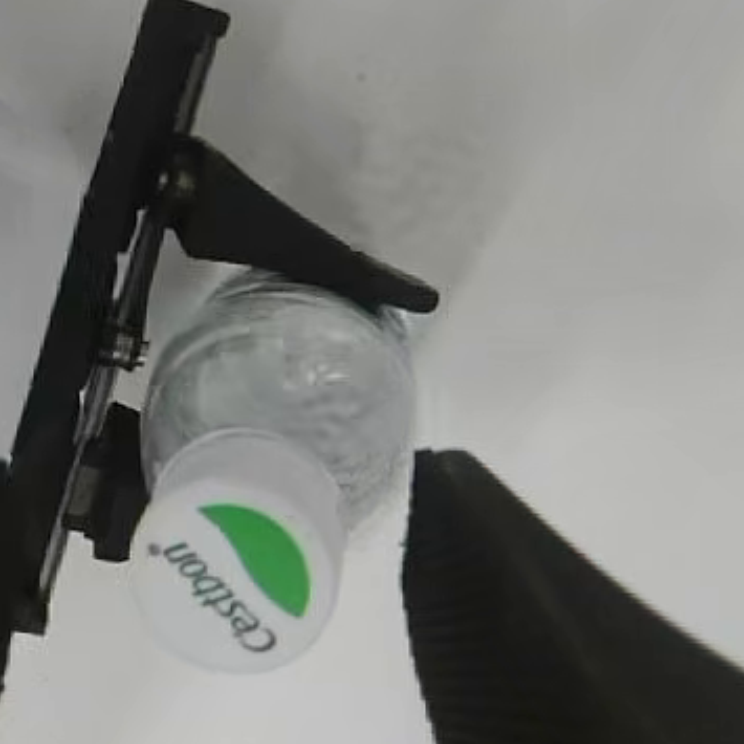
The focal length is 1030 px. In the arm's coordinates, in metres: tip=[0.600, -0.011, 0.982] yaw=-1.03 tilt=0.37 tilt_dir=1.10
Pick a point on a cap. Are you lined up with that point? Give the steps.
Cap: at (242, 579)
Going straight down, the gripper lands at: (259, 445)
Gap right in the image ≈ -0.002 m
Gap up in the image ≈ -0.019 m
Image right, in the arm's axes = (cos(yaw), sin(yaw)) = (cos(-1.03), sin(-1.03)) = (0.515, -0.857)
Image up, in the arm's axes = (-sin(yaw), cos(yaw)) = (0.857, 0.515)
Move = gap right * image right + gap up * image up = -0.002 * (0.515, -0.857) + (-0.019) * (0.857, 0.515) = (-0.017, -0.008) m
Goal = tip + move = (0.600, -0.011) + (-0.017, -0.008) = (0.583, -0.019) m
Length of the move = sqrt((-0.017)^2 + (-0.008)^2) = 0.019 m
Lined up (within 0.02 m)? 0.019 < 0.02, so yes
